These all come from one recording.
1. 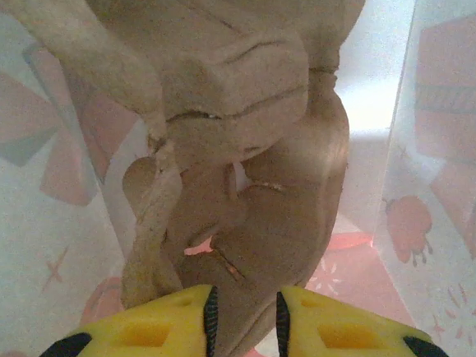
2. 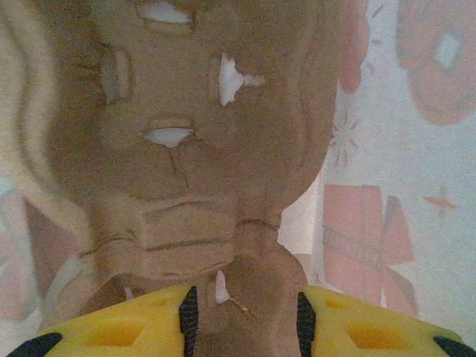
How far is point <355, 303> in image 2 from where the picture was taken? Roughly 7.4 cm.
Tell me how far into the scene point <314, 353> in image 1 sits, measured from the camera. Maybe 5.6 cm.
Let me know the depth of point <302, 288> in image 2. Maybe 8.5 cm.
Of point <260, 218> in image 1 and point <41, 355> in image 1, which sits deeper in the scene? Point <260, 218> in image 1 is further away.
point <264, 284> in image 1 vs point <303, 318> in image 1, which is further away Point <264, 284> in image 1, by depth.
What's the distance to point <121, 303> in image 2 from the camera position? Point <121, 303> in image 2 sits about 7.6 cm away.
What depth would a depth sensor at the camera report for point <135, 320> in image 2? Roughly 6.9 cm.
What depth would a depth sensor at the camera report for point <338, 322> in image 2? I'd estimate 6.7 cm.
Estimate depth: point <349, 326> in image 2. Around 6.6 cm.
